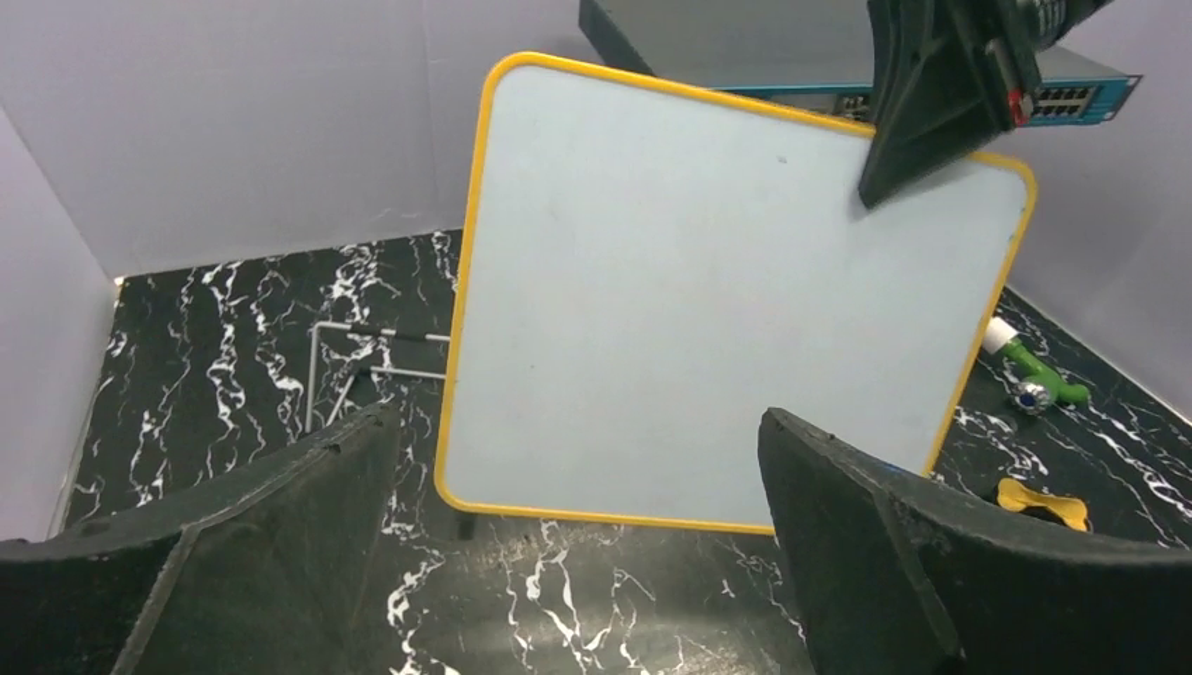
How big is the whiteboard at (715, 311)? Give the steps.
Real size ≈ 33.7 cm
Opposite edges: (460, 276), (975, 348)
Apparent size = √((975 − 460)² + (348 − 276)²) = 520 px
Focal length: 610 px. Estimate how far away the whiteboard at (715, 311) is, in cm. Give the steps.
Distance = focal length × real size ÷ apparent size = 610 × 33.7 ÷ 520 = 39.5 cm
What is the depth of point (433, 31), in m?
0.659
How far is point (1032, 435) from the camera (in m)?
0.646
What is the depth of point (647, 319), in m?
0.371
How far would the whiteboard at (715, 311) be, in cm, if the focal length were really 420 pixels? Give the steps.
Distance = focal length × real size ÷ apparent size = 420 × 33.7 ÷ 520 = 27.2 cm
